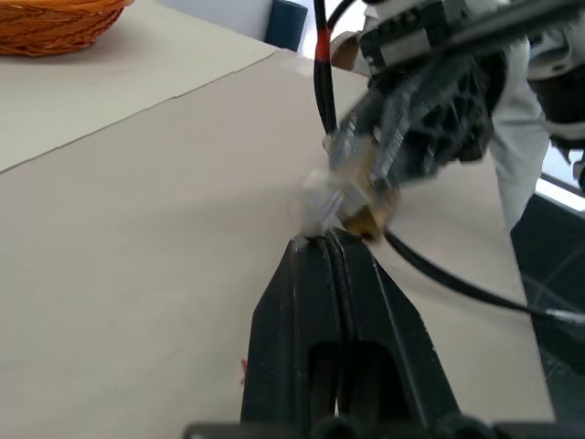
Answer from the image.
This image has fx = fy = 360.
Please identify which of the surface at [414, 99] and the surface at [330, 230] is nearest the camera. The surface at [330, 230].
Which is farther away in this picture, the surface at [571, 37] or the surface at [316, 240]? The surface at [571, 37].
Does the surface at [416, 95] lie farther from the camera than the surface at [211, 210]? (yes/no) No.
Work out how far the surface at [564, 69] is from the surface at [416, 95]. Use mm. 190 mm.
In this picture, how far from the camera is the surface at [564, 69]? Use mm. 231 mm.
